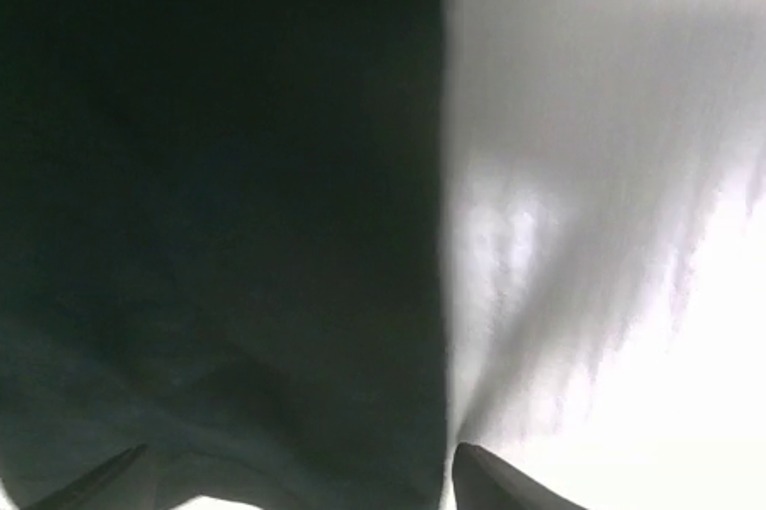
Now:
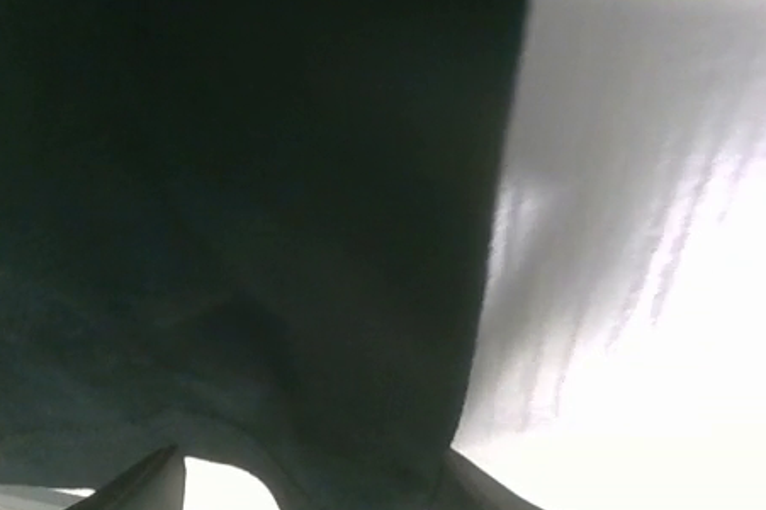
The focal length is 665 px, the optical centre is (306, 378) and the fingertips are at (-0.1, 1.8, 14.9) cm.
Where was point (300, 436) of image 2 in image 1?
[307, 466]
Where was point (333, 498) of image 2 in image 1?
out of view
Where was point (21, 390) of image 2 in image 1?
[56, 439]
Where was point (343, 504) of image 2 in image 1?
out of view
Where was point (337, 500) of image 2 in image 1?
out of view
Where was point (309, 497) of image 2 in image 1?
out of view
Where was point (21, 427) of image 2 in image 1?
[56, 471]
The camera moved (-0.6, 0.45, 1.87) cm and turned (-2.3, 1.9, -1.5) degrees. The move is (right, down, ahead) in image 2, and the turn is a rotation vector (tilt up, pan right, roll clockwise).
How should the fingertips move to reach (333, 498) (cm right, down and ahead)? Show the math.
Same point in image 1: out of view, so can't triangulate
Estimated depth ~ 14.8 cm
Right of the camera = (x - centre x) * depth / focal length = (333 - 306) * 14.8 / 665 = 0.6 cm
Down from the camera = (y - centre y) * depth / focal length = (498 - 378) * 14.8 / 665 = 2.7 cm
Offset = (right, down, depth) - fingertips = (0.6, 2.7, 14.8) - (-0.1, 1.8, 14.9) = (0.7, 0.9, -0.1) cm
Is that point where the fingertips would close? yes
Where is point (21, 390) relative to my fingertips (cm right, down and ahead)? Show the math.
Same point in image 1: (56, 439)
Lens distortion: small, but there's too little parallax to triangulate reliably
Estimated depth ~ 15.0 cm
Right of the camera = (x - centre x) * depth / focal length = (21 - 306) * 15.0 / 665 = -6.4 cm
Down from the camera = (y - centre y) * depth / focal length = (390 - 378) * 15.0 / 665 = 0.3 cm
Offset = (right, down, depth) - fingertips = (-6.4, 0.3, 15.0) - (-0.1, 1.8, 14.9) = (-6.3, -1.5, 0.1) cm
Is that point where the fingertips would close? no
